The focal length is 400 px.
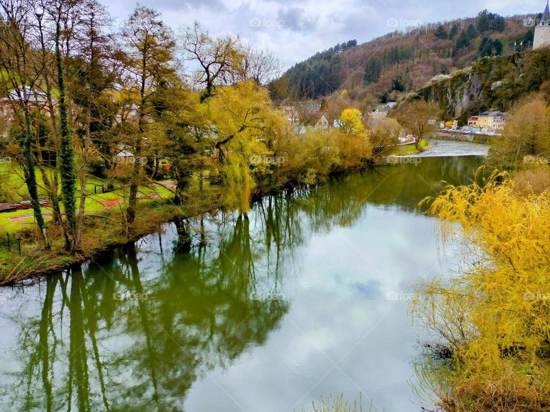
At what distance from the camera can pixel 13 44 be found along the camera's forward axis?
40.9 feet

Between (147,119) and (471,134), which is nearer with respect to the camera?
(147,119)

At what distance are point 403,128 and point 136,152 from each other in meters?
45.7

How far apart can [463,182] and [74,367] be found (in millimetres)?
30685

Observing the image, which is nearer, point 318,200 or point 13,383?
point 13,383

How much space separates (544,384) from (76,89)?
15995 millimetres

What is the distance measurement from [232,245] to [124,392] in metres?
10.2

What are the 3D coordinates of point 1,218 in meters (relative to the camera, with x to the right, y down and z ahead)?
(-11.33, 0.54, 15.95)

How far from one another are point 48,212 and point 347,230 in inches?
554

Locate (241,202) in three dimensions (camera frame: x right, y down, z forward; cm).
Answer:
(-168, -17, 1959)

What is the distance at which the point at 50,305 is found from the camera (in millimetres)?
12170

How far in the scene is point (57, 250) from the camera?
14512mm

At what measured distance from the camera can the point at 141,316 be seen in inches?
461

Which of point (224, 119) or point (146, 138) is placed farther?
point (224, 119)

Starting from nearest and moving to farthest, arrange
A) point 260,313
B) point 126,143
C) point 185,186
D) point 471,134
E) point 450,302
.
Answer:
1. point 450,302
2. point 260,313
3. point 126,143
4. point 185,186
5. point 471,134

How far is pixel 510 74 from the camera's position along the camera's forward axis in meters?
80.6

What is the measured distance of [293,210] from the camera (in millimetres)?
24740

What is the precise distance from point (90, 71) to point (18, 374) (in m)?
10.6

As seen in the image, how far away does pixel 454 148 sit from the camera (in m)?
61.2

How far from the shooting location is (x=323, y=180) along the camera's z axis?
3138 centimetres

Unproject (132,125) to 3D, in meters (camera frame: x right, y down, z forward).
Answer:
(-5.54, -3.14, 15.21)

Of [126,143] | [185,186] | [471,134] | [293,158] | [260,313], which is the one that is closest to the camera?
[260,313]

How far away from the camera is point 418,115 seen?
60007mm
